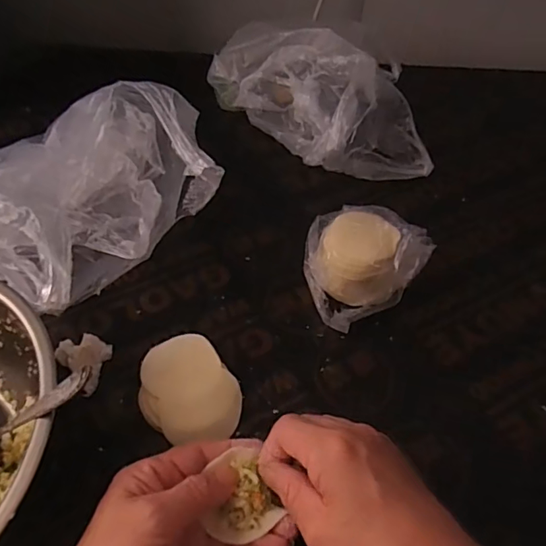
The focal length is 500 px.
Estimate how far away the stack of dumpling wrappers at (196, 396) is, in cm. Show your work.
Edge pixels: (190, 333), (190, 442)
Physical size ≈ 8.3 cm
Size in pixels = 442 - 333 = 109 px
Depth = focal length * physical size / size in pixels = 500 * 8.3 / 109 = 38.1 cm
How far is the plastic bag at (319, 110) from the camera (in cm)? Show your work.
Edge pixels: (224, 45), (433, 166)
Physical size ≈ 28.1 cm
Size in pixels = sqrt((433 - 224)^2 + (166 - 45)^2) = 241 px
Depth = focal length * physical size / size in pixels = 500 * 28.1 / 241 = 58.3 cm
